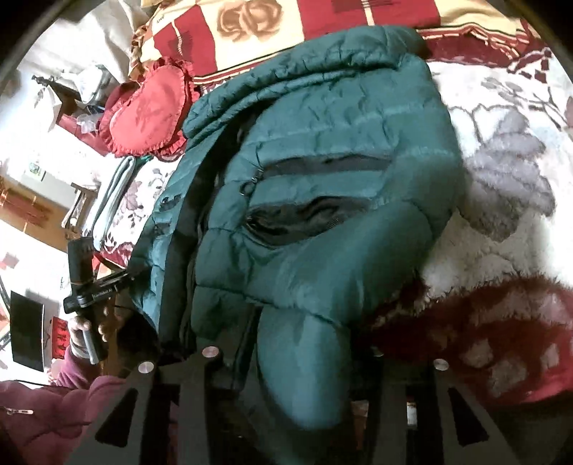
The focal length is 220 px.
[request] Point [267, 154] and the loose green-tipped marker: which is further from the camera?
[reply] This photo doesn't show any loose green-tipped marker.
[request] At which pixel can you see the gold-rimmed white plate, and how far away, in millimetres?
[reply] I can't find the gold-rimmed white plate in this picture.
[request] Let me know the depth of point [283, 181].
[reply] Roughly 154 mm.
[request] Do you have the folded pale cloth in sight?
[reply] Yep.
